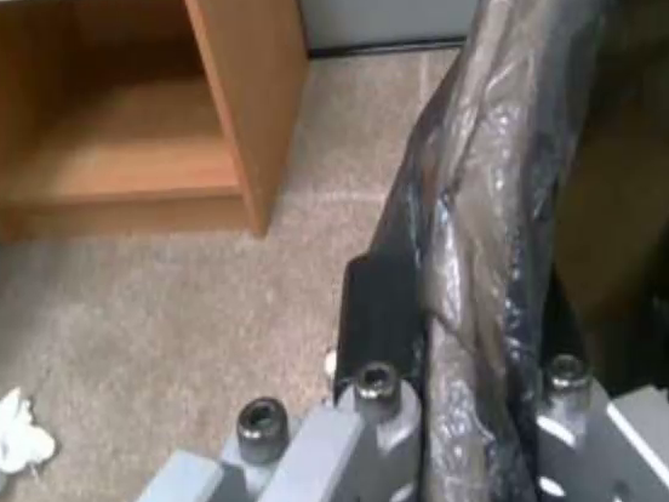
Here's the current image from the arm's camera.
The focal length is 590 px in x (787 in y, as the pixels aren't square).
Depth check: which is nearer the camera, pixel x=23, y=159 or pixel x=19, y=421? Answer in JSON.
=> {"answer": "pixel x=19, y=421"}
Give the depth of pixel x=139, y=143 relative to the camera. [centimeters] Roughly is fine. Answer in JSON.
=> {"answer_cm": 87}
What distance is pixel x=253, y=106 from the camera at in centimeters? Roughly is fine. Answer in JSON.
=> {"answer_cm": 77}
How far apart, point to point, are pixel x=139, y=143 and pixel x=23, y=159 in centimeters? Roughly is fine. Answer in JSON.
=> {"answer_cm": 18}
Work out how far pixel x=149, y=223 is from the camera's viewpoint. [centimeters] Roughly is fine. Answer in JSON.
=> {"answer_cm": 85}
